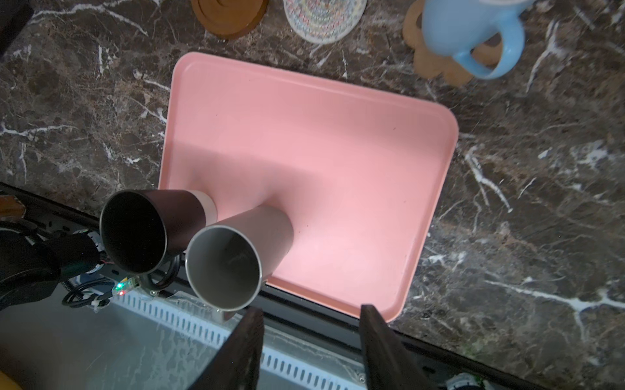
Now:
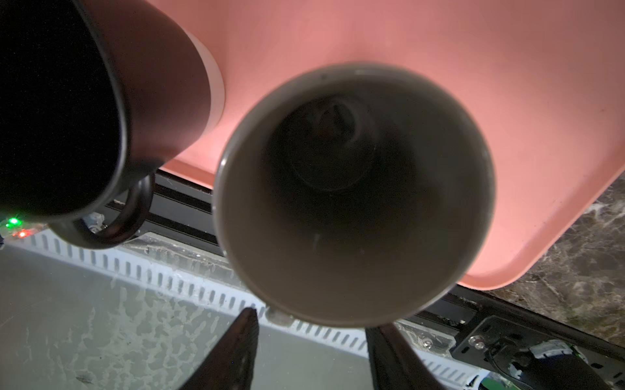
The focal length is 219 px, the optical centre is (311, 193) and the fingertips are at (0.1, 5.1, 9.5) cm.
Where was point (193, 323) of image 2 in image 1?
[200, 359]
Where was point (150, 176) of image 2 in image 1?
[179, 255]
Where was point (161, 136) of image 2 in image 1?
[183, 237]
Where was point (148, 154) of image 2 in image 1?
[178, 245]
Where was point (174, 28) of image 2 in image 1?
[187, 194]
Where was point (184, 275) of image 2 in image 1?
[196, 319]
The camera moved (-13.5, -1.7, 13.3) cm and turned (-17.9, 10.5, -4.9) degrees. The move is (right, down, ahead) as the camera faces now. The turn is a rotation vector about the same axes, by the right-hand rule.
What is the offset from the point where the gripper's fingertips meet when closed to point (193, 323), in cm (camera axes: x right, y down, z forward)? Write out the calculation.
Same point in image 1: (200, 359)
Lens distortion: small, but non-square pixels can throw off triangulation
Estimated depth ~ 24.7 cm
Right of the camera ~ -13.3 cm
Down from the camera ~ 13.7 cm
Offset = (right, down, depth) - fingertips = (-13.3, 13.7, 24.7) - (0.1, 5.1, 9.5) = (-13.4, 8.6, 15.2) cm
Between the fingers? no
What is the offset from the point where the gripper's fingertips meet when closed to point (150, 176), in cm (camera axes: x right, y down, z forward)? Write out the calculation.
Same point in image 1: (179, 255)
Lens distortion: small
Without the rotation = (179, 255) rotated by (17.9, -10.5, 4.9) degrees = (120, 174)
Shift in x = 120 - 150 = -30 px
Pixels from centre = 120 - 311 = -191 px
Depth = (focal length * move right - pixels from centre * move ahead) / shift = (219 * (-13.5) - (-191) * 13.3) / (-30) = (-2956.5 - (-2540.3)) / (-30) = -416.2 / (-30) = 13.9 cm
Right of the camera = (x - centre x) * depth / focal length = (150 - 311) * 13.9 / 219 = -10.2 cm
Down from the camera = (y - centre y) * depth / focal length = (176 - 193) * 13.9 / 219 = -1.1 cm
Offset = (right, down, depth) - fingertips = (-10.2, -1.1, 13.9) - (0.1, 5.1, 9.5) = (-10.3, -6.2, 4.4) cm
Between the fingers? no
